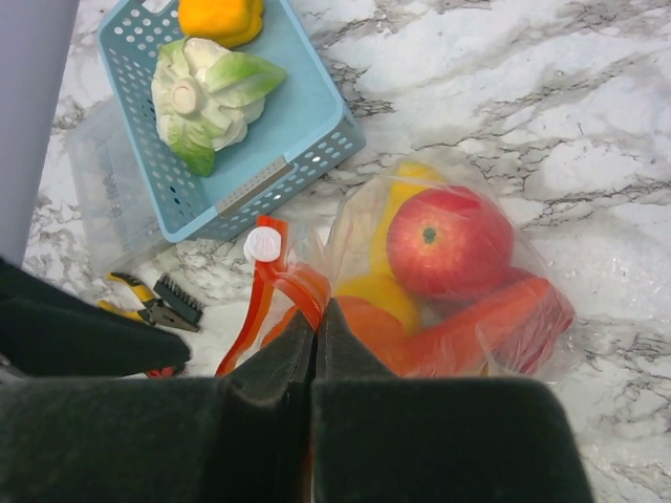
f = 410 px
Q1. distance from camera to the spot at <48, 318>? Give it in centimeters. Just the number.
A1. 16.0

Q2. If you measured from the camera, how much farther would the spot at <21, 168> be than the spot at <507, 313>? Give it in centimeters. Just the number.
A2. 40.4

Q3. whether the spot at <587, 150> is farther from the viewer than the spot at <479, 203>
Write 1 for yes and 0 for no.
A3. 1

Q4. Give me the depth of the spot at <591, 111>. Give it in centimeters. Just the number.
A4. 32.6

Q5. Depth estimate for the spot at <477, 461>, please. Give it in centimeters. Just the number.
A5. 3.0

